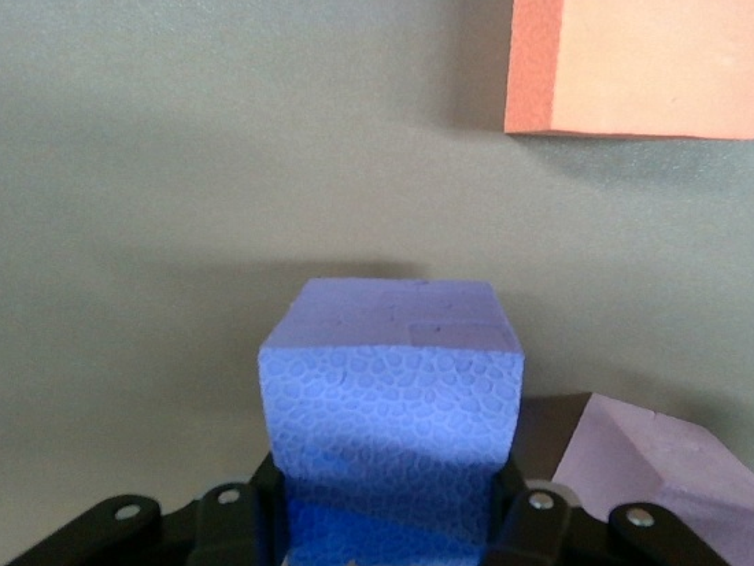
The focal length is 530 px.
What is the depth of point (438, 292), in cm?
15.1
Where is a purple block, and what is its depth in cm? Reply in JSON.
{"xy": [631, 452], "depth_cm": 19.2}
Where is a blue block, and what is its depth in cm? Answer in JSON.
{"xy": [392, 377], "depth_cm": 11.8}
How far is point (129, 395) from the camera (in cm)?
21.3
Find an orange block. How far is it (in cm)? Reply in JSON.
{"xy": [642, 36], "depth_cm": 14.2}
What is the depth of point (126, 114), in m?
0.19
